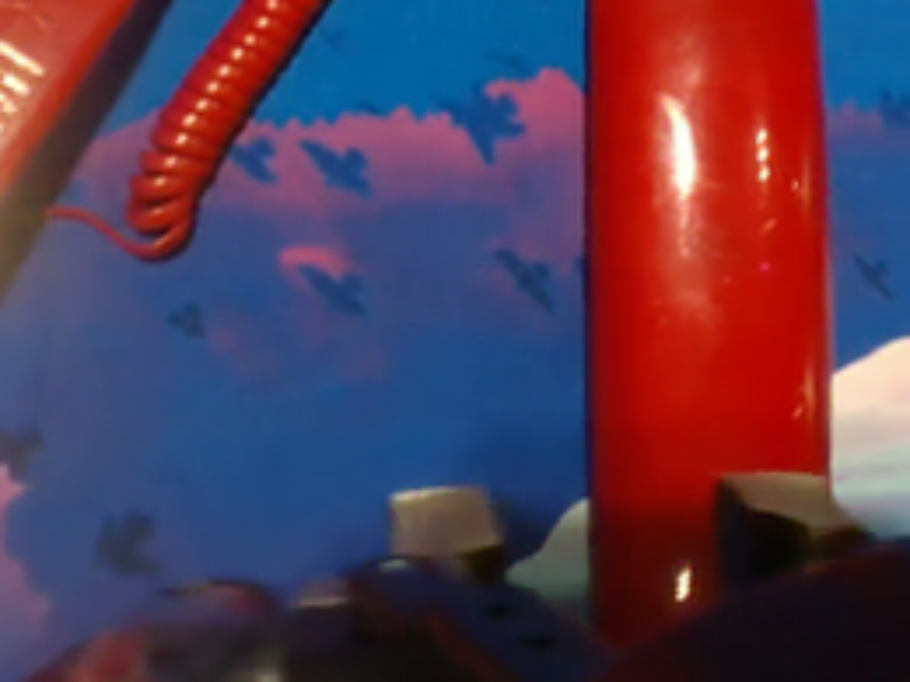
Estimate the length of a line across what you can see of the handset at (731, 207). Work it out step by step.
Actual size ≈ 4.8 cm
Edge pixels: (584, 210), (826, 206)
Size in the image = √((826 − 584)² + (210 − 206)²) = 242 px
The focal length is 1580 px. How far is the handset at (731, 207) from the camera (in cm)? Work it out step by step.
Distance = focal length × actual size ÷ size in the image = 1580 × 4.8 ÷ 242 = 31.3 cm
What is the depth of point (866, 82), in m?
0.359
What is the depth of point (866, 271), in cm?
35.8
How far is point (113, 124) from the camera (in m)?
0.360
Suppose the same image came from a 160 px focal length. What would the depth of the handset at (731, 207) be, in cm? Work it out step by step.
Distance = focal length × actual size ÷ size in the image = 160 × 4.8 ÷ 242 = 3.2 cm
